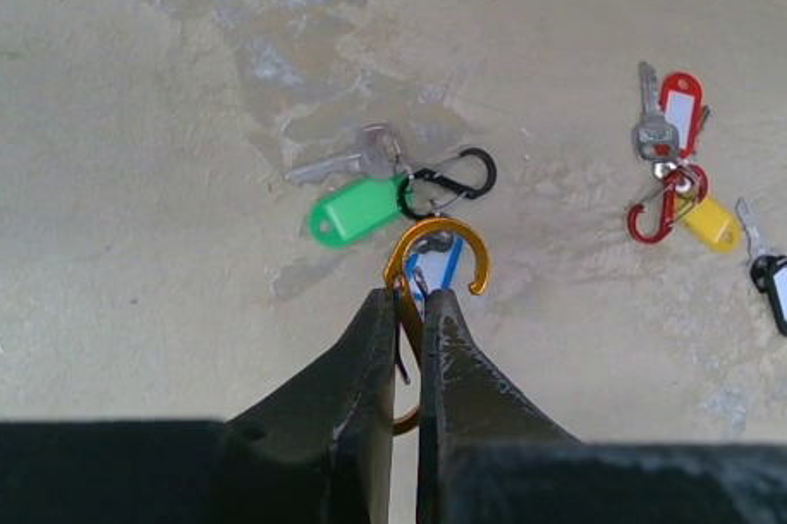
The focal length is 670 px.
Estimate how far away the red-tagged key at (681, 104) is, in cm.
37.5
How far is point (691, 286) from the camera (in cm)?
35.2
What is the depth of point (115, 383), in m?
0.253
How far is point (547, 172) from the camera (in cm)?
32.7
